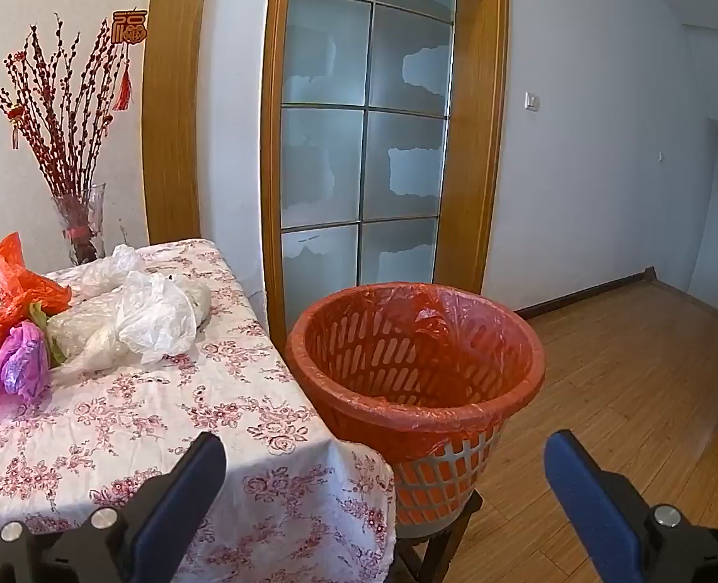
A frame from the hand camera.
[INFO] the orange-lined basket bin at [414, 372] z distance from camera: 0.58 m
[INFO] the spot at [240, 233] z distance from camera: 1.19 m
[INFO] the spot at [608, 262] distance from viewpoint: 2.51 m
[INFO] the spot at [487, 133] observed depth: 1.54 m
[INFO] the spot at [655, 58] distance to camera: 2.02 m
